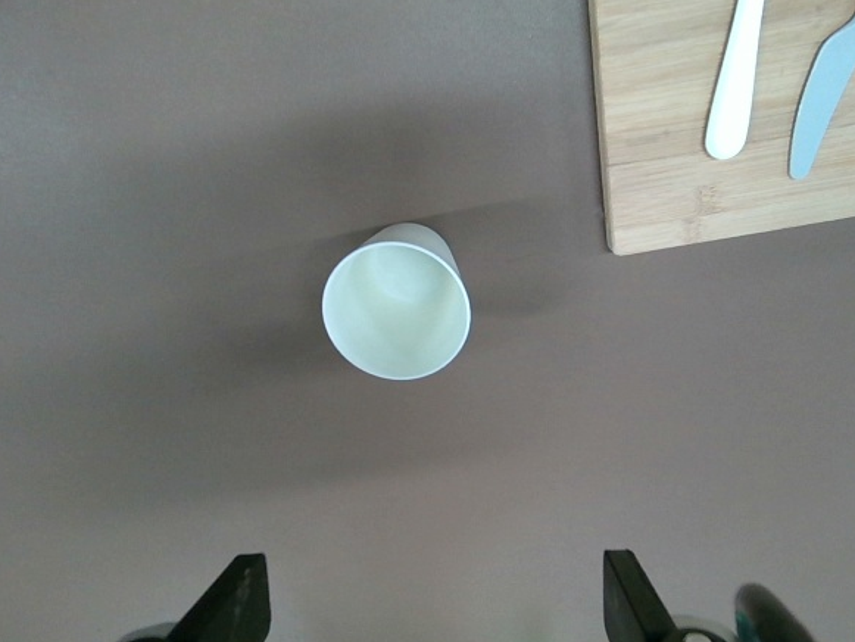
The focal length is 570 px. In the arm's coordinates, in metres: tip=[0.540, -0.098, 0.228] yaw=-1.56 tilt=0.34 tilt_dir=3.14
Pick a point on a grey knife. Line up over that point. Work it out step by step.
Grey knife: pixel (823, 87)
Going straight down, the gripper lands at: (450, 329)
Offset right in the image ≈ 0.204 m
Offset up in the image ≈ 0.120 m
Image right, in the arm's axes = (cos(yaw), sin(yaw)) = (cos(-1.56), sin(-1.56)) = (0.011, -1.000)
Image up, in the arm's axes = (-sin(yaw), cos(yaw)) = (1.000, 0.011)
Move = offset right * image right + offset up * image up = 0.204 * (0.011, -1.000) + 0.120 * (1.000, 0.011) = (0.122, -0.203) m
Goal = tip + move = (0.540, -0.098) + (0.122, -0.203) = (0.662, -0.301) m
Distance to move = sqrt(0.122^2 + (-0.203)^2) = 0.237 m
Lined up before moving (within 0.02 m)? 0.237 >= 0.02, so no
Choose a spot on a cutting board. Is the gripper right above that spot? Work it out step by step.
Cutting board: pixel (661, 152)
Going straight down, the gripper lands at: (450, 329)
Offset right in the image ≈ 0.120 m
Offset up in the image ≈ 0.087 m
Image right, in the arm's axes = (cos(yaw), sin(yaw)) = (cos(-1.56), sin(-1.56)) = (0.011, -1.000)
Image up, in the arm's axes = (-sin(yaw), cos(yaw)) = (1.000, 0.011)
Move = offset right * image right + offset up * image up = 0.120 * (0.011, -1.000) + 0.087 * (1.000, 0.011) = (0.088, -0.119) m
Goal = tip + move = (0.540, -0.098) + (0.088, -0.119) = (0.628, -0.217) m
Distance to move = sqrt(0.088^2 + (-0.119)^2) = 0.148 m
Lined up (within 0.02 m)? 0.148 >= 0.02, so no
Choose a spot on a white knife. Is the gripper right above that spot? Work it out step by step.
White knife: pixel (732, 78)
Going straight down, the gripper lands at: (450, 329)
Offset right in the image ≈ 0.151 m
Offset up in the image ≈ 0.124 m
Image right, in the arm's axes = (cos(yaw), sin(yaw)) = (cos(-1.56), sin(-1.56)) = (0.011, -1.000)
Image up, in the arm's axes = (-sin(yaw), cos(yaw)) = (1.000, 0.011)
Move = offset right * image right + offset up * image up = 0.151 * (0.011, -1.000) + 0.124 * (1.000, 0.011) = (0.126, -0.150) m
Goal = tip + move = (0.540, -0.098) + (0.126, -0.150) = (0.666, -0.248) m
Distance to move = sqrt(0.126^2 + (-0.150)^2) = 0.196 m
Lined up (within 0.02 m)? 0.196 >= 0.02, so no
